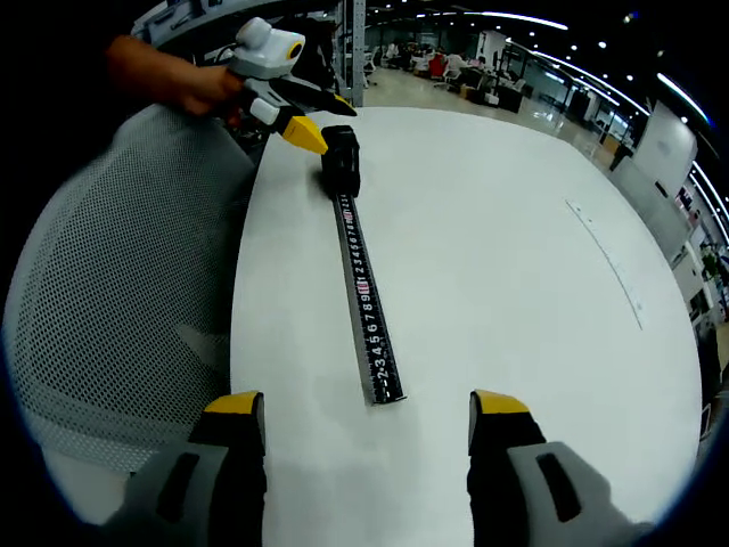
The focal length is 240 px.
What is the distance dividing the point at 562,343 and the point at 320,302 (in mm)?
265

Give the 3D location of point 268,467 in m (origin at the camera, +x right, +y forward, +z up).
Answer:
(-0.079, 0.137, -0.147)

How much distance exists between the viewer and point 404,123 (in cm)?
46.7

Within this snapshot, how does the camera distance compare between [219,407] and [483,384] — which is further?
[483,384]

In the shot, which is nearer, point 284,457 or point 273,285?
point 284,457

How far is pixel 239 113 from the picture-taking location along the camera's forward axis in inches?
8.33

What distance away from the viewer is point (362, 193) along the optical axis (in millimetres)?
308

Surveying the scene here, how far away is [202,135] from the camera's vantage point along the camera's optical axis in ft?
0.734

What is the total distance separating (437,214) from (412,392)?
215 mm

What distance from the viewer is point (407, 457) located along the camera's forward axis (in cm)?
14.8

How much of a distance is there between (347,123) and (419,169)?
0.807ft

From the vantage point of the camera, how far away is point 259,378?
0.585ft

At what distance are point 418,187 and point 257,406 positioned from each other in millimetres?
326

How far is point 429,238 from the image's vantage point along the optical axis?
0.873ft

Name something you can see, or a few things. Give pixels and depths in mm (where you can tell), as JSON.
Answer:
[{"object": "case", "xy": [342, 154], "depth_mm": 257}, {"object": "grey mesh chair", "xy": [114, 285]}, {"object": "blade", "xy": [362, 285], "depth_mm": 218}]

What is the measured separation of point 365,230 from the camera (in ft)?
0.884

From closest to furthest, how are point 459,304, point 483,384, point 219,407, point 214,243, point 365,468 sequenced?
point 219,407, point 365,468, point 483,384, point 459,304, point 214,243

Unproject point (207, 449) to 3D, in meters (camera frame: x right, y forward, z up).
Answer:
(-0.046, 0.045, -0.048)
